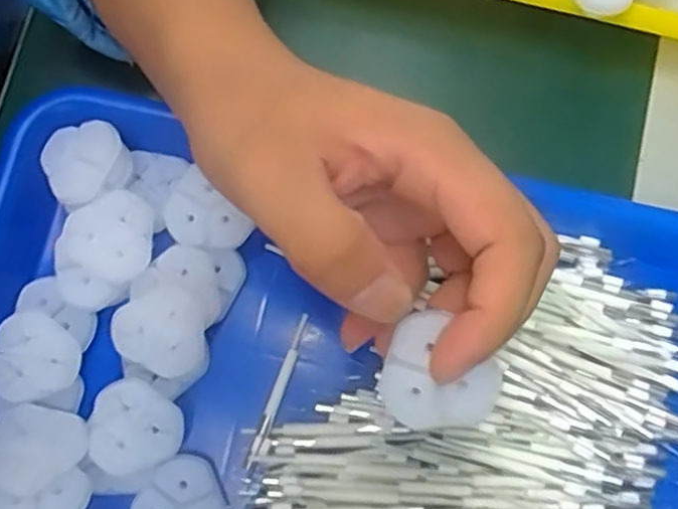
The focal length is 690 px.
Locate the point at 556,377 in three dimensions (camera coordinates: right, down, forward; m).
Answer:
(0.089, 0.051, 0.284)

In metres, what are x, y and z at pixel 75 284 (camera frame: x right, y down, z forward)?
(-0.111, 0.013, 0.292)

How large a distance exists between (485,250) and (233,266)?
13.4 cm

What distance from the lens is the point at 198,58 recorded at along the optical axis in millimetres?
229

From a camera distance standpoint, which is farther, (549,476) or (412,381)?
(549,476)

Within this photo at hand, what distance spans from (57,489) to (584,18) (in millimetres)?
302

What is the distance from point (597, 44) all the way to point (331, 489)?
9.22 inches

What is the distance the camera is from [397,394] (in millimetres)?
222

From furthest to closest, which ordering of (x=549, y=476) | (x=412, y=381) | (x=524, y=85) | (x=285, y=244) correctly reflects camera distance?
1. (x=524, y=85)
2. (x=549, y=476)
3. (x=412, y=381)
4. (x=285, y=244)

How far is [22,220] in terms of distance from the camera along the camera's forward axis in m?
0.308

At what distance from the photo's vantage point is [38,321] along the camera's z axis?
0.289 metres

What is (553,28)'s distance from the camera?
323mm

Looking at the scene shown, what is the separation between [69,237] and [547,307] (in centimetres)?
20.2

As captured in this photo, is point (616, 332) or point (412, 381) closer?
point (412, 381)

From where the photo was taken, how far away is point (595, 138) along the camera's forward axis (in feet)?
1.165

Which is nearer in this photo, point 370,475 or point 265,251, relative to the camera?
point 370,475

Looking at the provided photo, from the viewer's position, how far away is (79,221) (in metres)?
0.287

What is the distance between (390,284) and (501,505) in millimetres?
133

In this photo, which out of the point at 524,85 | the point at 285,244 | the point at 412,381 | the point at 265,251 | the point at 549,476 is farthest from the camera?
the point at 524,85

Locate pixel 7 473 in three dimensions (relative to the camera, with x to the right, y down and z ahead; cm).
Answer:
(-12.8, 8.5, 26.7)

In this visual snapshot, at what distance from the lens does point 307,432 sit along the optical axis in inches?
11.52

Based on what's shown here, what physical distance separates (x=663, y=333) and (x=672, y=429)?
0.039 metres

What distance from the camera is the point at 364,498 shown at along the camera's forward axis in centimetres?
27.8
